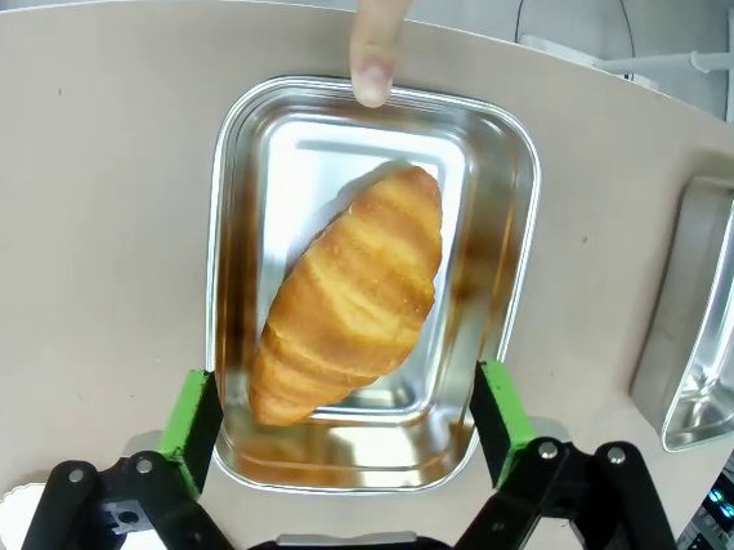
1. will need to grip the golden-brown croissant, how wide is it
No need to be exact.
0.07 m
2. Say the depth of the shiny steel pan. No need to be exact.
0.20 m
